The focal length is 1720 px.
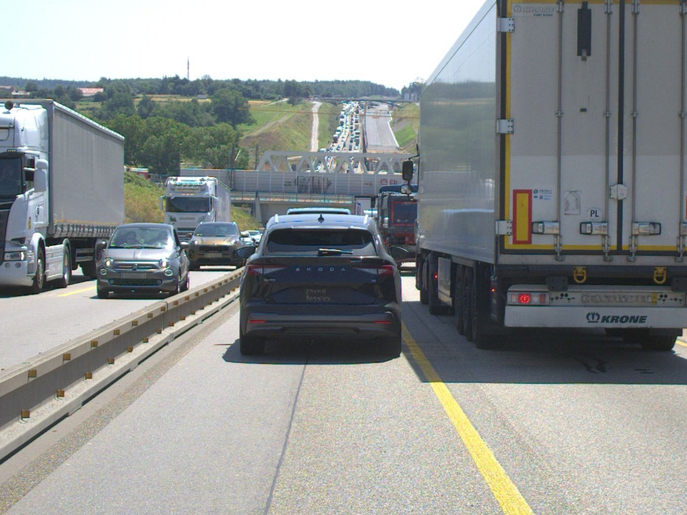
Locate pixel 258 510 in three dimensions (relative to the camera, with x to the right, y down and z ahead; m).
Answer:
(-0.44, 1.32, 9.05)

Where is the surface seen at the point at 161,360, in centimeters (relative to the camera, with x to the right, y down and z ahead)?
(-195, 110, 1854)

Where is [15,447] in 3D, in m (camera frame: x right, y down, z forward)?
(-2.00, 1.15, 10.54)

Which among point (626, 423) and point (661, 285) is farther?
point (661, 285)

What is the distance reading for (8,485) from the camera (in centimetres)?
988

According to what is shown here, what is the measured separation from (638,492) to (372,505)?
5.02ft

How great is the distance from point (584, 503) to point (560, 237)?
27.4ft

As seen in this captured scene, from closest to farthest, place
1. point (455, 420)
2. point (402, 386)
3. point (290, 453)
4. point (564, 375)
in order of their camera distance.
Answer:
point (290, 453), point (455, 420), point (402, 386), point (564, 375)

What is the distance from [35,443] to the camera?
446 inches

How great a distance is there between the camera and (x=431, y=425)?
1291cm

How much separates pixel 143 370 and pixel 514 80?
15.4 ft

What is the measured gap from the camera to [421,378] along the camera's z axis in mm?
16663

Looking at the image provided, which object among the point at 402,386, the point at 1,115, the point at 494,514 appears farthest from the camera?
the point at 1,115

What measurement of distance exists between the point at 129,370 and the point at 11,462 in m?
5.37

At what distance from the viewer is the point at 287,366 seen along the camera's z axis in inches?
704

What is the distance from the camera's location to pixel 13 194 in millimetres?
34780

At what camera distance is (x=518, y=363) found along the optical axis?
18.6 meters

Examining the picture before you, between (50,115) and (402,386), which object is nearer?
(402,386)

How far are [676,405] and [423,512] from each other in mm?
5854

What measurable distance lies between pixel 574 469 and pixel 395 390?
190 inches

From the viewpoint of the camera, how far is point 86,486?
31.8 ft

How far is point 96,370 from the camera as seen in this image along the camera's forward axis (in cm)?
1456

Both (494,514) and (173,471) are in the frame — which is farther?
(173,471)
